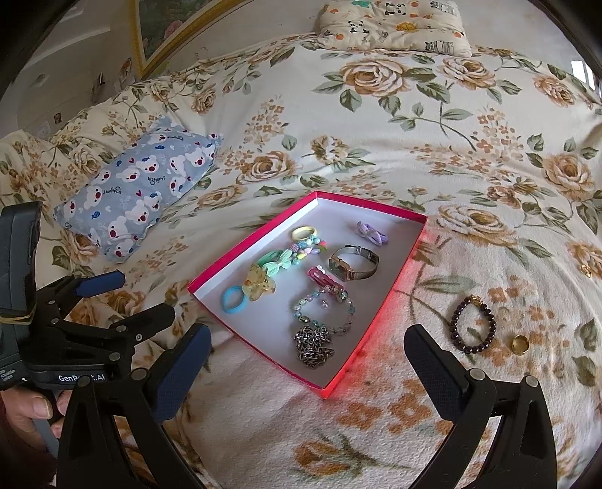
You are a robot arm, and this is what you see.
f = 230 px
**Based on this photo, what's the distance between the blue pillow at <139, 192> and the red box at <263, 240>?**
Around 463 millimetres.

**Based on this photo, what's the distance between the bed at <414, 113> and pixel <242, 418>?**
Around 657 millimetres.

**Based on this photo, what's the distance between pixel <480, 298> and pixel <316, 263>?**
Around 217 millimetres.

